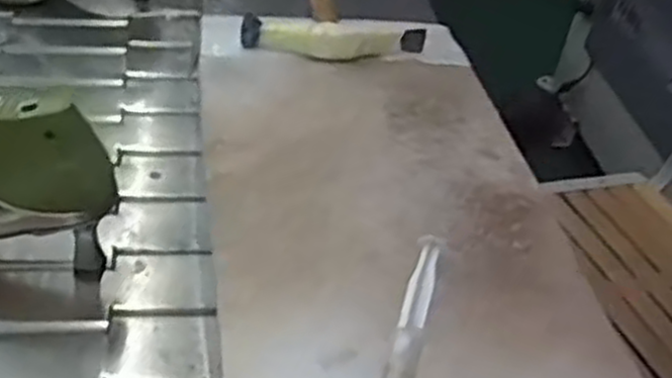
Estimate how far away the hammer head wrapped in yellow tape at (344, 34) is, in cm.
74.1
